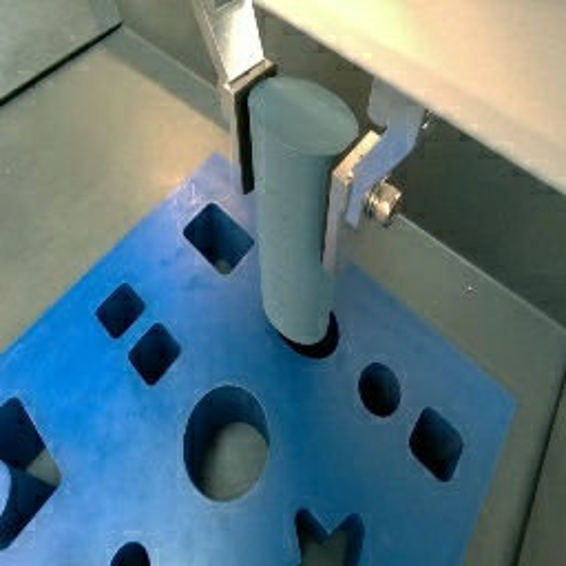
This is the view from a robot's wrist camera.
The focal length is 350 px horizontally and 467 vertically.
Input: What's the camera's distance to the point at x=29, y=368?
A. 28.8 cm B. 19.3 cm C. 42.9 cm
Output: B. 19.3 cm
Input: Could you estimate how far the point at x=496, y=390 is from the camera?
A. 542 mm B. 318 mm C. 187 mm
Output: C. 187 mm
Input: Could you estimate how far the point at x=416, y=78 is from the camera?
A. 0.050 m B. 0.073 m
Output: B. 0.073 m
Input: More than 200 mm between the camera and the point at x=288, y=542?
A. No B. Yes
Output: A. No
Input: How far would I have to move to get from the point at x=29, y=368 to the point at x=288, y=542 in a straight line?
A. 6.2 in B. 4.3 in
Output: A. 6.2 in
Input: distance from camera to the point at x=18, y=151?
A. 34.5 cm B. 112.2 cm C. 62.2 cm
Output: A. 34.5 cm
